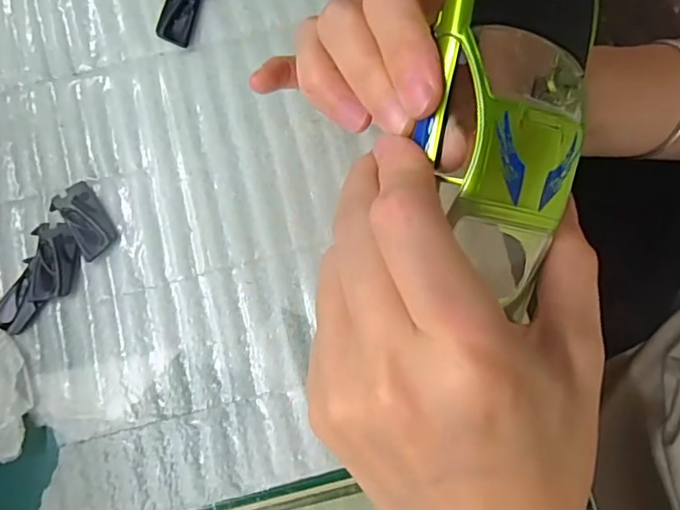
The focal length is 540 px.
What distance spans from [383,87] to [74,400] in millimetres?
173

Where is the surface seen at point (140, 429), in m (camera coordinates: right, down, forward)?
(-0.080, 0.070, 0.215)

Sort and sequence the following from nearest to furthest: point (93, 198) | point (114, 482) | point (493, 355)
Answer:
1. point (493, 355)
2. point (114, 482)
3. point (93, 198)

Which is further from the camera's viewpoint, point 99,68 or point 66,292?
point 99,68

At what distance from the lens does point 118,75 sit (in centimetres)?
24.8

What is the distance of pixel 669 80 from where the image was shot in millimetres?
251

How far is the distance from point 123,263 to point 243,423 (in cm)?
8.5

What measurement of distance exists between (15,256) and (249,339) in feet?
0.35

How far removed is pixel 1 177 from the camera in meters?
0.24

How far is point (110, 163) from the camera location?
23.9 centimetres

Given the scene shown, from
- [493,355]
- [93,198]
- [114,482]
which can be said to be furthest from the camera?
[93,198]

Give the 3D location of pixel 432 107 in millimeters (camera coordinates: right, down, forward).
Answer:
(25, -40, 146)

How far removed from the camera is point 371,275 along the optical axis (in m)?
0.13

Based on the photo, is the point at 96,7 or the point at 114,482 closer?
the point at 114,482

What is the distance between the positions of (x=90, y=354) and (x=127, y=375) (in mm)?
19

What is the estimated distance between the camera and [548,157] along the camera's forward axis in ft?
0.49

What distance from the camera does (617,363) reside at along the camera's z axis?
0.34 metres

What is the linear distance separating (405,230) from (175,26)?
18.6 centimetres

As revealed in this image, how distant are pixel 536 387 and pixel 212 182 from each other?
162 millimetres

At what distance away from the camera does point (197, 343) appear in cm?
22.2

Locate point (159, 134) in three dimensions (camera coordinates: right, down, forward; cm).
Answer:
(-8.2, -5.4, 24.1)

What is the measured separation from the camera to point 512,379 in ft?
0.39

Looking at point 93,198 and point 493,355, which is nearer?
point 493,355
